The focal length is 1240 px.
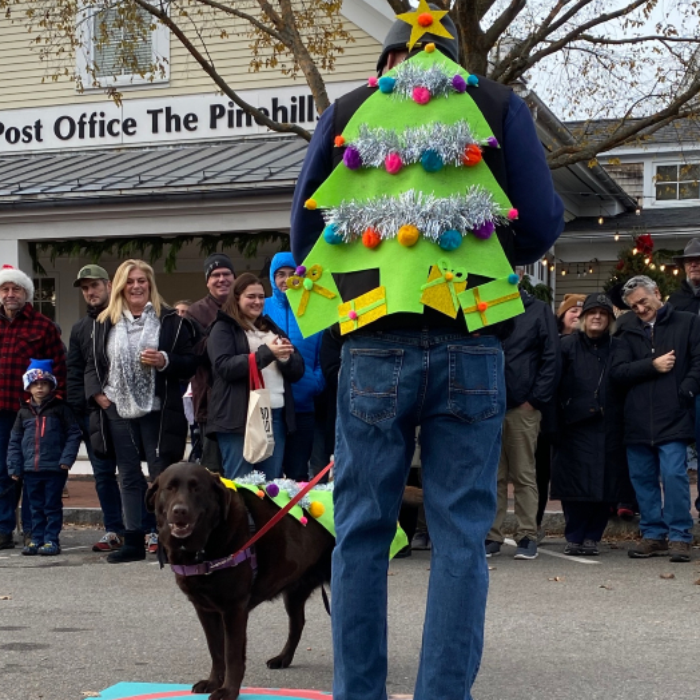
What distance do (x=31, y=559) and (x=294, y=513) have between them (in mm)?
4797

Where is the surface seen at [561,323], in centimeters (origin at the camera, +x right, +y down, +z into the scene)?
(184, -23, 1074)

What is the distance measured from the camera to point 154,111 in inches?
780

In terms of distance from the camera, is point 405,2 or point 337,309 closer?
point 337,309

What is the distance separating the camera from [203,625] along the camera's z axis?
4.79m

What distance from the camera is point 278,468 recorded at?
27.3 feet

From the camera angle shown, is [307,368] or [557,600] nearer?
[557,600]

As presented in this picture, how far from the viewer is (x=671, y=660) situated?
210 inches

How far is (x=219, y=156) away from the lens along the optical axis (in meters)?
18.3

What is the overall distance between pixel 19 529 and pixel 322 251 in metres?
7.50

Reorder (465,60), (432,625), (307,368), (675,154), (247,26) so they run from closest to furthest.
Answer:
(432,625)
(307,368)
(465,60)
(247,26)
(675,154)

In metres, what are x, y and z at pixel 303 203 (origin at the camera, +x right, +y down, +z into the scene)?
(-0.15, -0.48, 4.04)

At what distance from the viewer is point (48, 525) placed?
9.59m

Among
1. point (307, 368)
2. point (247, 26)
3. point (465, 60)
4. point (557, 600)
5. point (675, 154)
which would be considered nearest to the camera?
point (557, 600)

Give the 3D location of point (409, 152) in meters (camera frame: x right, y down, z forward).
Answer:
(0.18, -0.61, 3.85)

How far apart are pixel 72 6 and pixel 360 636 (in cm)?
1346

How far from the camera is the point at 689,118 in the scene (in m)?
15.0

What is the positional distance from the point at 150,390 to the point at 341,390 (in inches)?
207

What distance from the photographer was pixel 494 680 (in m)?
4.89

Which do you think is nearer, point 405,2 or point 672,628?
point 672,628

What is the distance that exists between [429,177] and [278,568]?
189 centimetres

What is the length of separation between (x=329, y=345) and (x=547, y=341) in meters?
1.74

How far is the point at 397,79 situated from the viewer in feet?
12.9
